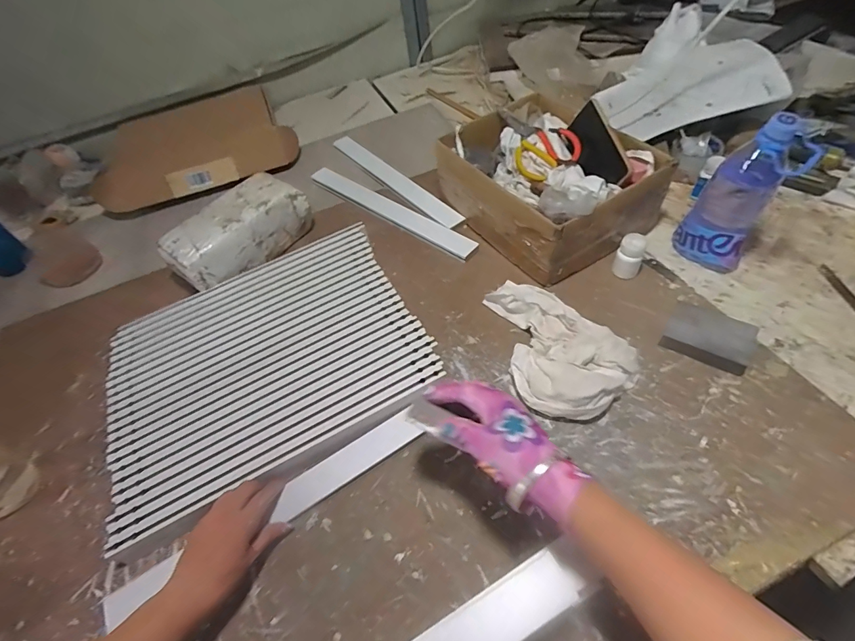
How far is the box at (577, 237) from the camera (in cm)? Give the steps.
Endpoints: (483, 238), (653, 147)
Real size ~ 33.5 cm
Size in pixels = sqrt((653 - 483)**2 + (238 - 147)**2) = 193 px
Focal length ~ 420 px
Distance = focal length * real size / size in pixels = 420 * 33.5 / 193 = 72.9 cm
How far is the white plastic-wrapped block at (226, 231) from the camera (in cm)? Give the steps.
Endpoints: (177, 274), (299, 190)
Real size ~ 26.9 cm
Size in pixels = sqrt((299 - 177)**2 + (274 - 190)**2) = 148 px
Distance = focal length * real size / size in pixels = 420 * 26.9 / 148 = 76.3 cm
